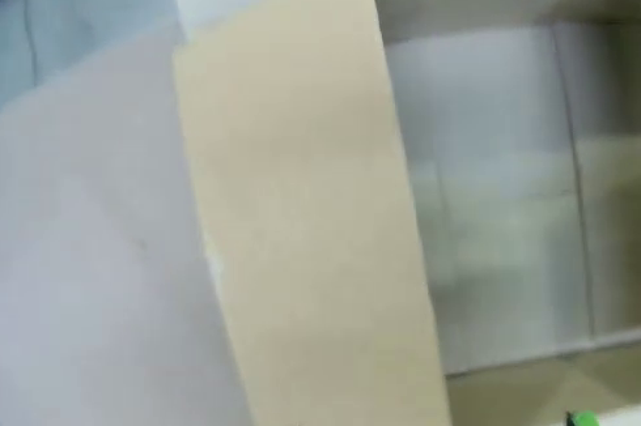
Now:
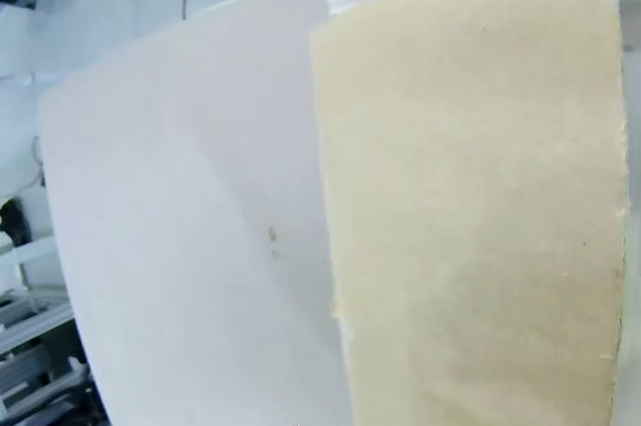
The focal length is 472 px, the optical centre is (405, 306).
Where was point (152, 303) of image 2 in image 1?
[51, 337]
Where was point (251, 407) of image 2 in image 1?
[152, 415]
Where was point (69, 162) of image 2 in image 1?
out of view
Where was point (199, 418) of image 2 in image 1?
out of view
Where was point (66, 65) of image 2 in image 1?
out of view
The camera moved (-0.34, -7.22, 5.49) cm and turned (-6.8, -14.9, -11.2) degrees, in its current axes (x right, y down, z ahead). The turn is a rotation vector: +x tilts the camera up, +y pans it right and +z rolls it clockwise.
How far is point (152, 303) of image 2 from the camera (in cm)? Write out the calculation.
Same point in image 1: (51, 337)
Lens distortion: too large to triangulate
Estimated depth ≈ 38.7 cm
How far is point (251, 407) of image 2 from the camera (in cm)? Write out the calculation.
Same point in image 1: (152, 415)
Lens distortion: too large to triangulate
Estimated depth ≈ 38.7 cm
